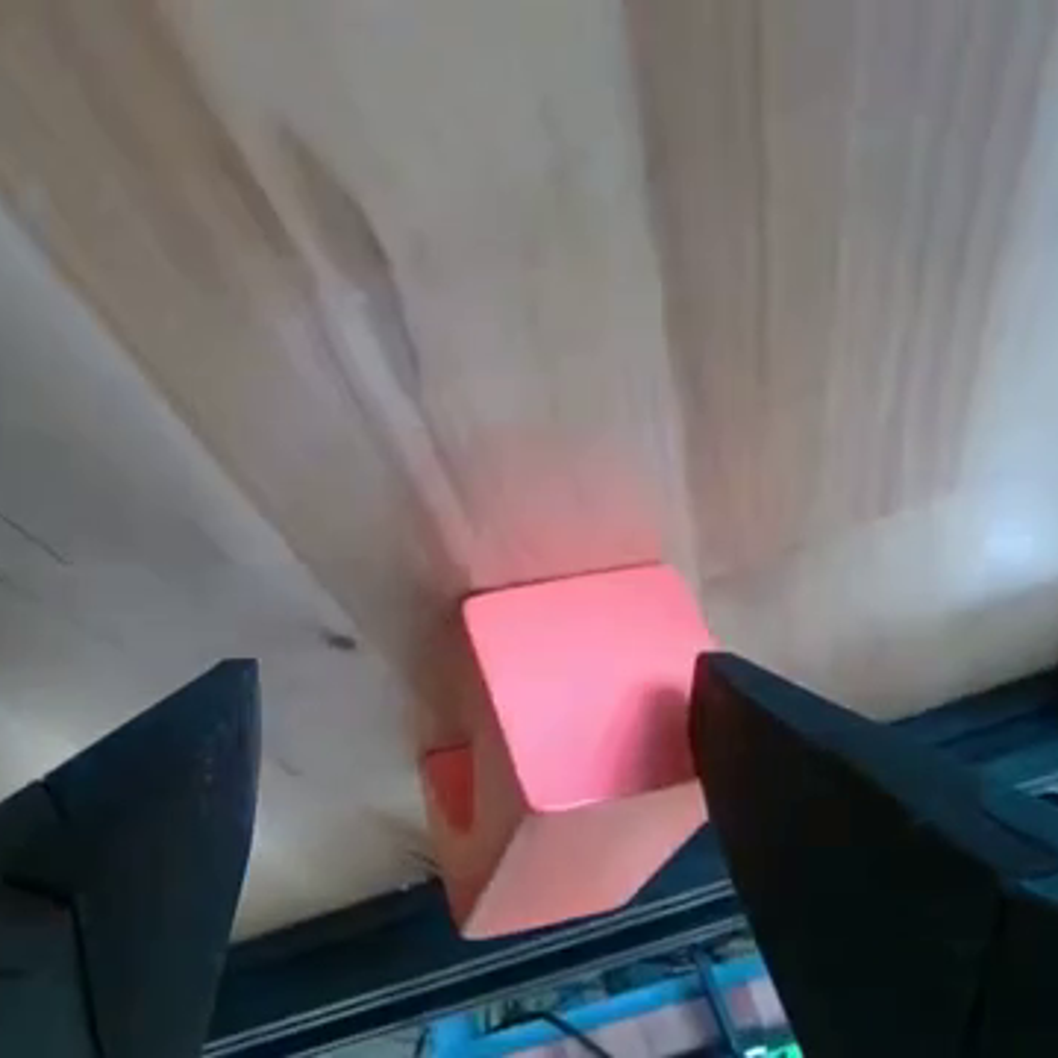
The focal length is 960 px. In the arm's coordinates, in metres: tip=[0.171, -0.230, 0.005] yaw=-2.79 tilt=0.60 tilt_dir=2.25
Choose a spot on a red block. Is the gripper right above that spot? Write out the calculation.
Red block: at (586, 683)
Spot straight below the gripper: (487, 693)
Error right in the image ≈ 0.013 m
Error up in the image ≈ -0.004 m
Image right, in the arm's axes = (cos(yaw), sin(yaw)) = (cos(-2.79), sin(-2.79)) = (-0.939, -0.344)
Image up, in the arm's axes = (-sin(yaw), cos(yaw)) = (0.344, -0.939)
Move = error right × image right + error up × image up = 0.013 × (-0.939, -0.344) + (-0.004) × (0.344, -0.939) = (-0.014, -0.001) m
Target = tip + move = (0.171, -0.230) + (-0.014, -0.001) = (0.157, -0.231) m
Length of the move = √((-0.014)² + (-0.001)²) = 0.014 m
Lined up (within 0.02 m)? 0.014 < 0.02, so yes
